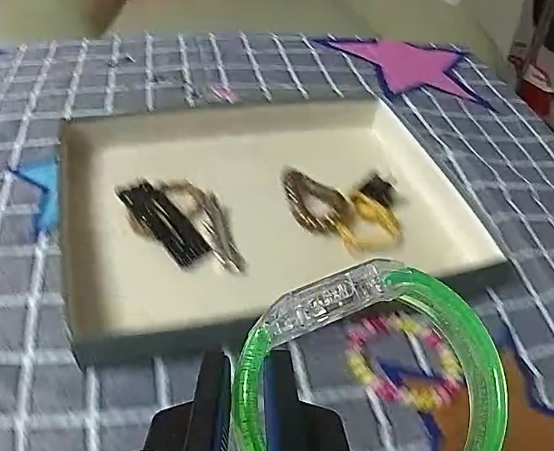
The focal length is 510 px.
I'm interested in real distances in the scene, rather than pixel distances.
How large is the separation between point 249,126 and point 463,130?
242 mm

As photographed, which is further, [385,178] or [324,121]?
[324,121]

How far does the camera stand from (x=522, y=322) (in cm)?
33.9

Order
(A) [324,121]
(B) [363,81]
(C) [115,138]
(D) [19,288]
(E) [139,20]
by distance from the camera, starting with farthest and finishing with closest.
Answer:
(E) [139,20]
(B) [363,81]
(A) [324,121]
(C) [115,138]
(D) [19,288]

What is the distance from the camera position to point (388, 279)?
134mm

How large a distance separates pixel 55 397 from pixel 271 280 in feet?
0.506

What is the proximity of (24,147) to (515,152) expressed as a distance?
0.493m

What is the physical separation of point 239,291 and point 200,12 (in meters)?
0.789

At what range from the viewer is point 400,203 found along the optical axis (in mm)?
412

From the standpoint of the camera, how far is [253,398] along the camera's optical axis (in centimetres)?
11.9

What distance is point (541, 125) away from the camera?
1.871ft

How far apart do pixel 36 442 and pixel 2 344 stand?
6.9cm

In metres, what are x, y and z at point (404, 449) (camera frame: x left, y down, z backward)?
(-0.072, 0.124, -0.260)

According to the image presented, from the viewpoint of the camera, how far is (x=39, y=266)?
1.043 ft

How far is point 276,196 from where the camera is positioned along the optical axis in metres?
0.395

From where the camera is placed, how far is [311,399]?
276 mm

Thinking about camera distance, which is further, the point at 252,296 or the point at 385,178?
the point at 385,178

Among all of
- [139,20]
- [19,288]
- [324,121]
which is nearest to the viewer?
[19,288]

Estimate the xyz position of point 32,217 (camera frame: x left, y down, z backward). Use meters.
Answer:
(0.180, -0.006, -0.349)

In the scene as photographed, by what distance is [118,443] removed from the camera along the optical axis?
0.240 meters

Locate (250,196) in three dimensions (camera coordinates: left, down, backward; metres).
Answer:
(0.020, -0.022, -0.391)

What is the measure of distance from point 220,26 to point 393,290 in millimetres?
869

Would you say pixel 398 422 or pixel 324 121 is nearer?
pixel 398 422
